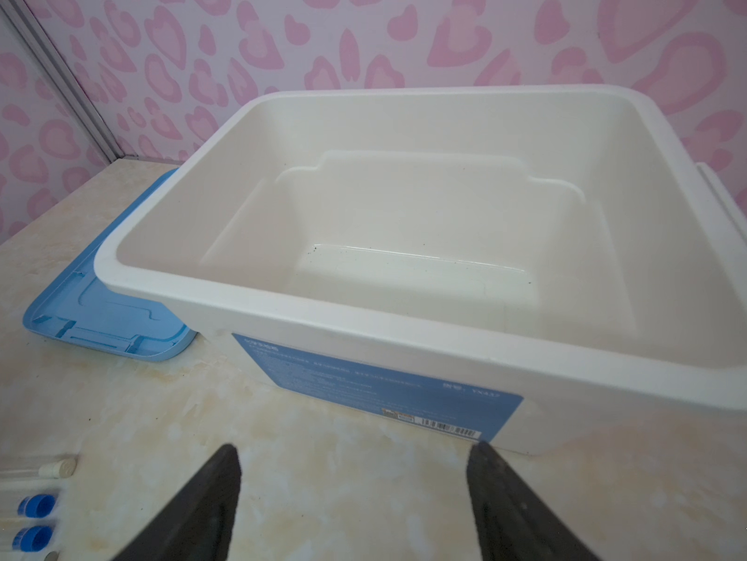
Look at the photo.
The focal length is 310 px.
To push the white cap at [56, 470] out of the shot without it ever being centred, should the camera turn right or left?
[A] right
[B] left
[A] right
With columns numbered from the right edge, is the column shift that would bring the white cap at [56, 470] to the centre positive or negative?
[A] negative
[B] positive
[A] negative
